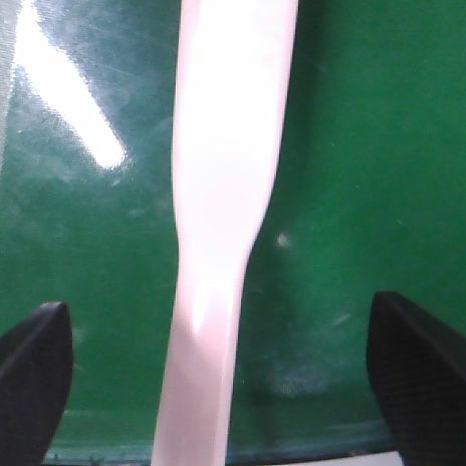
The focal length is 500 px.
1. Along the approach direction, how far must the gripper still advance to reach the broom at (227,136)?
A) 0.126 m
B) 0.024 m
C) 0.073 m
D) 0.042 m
C) 0.073 m
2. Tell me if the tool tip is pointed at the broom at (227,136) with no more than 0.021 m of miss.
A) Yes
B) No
B) No
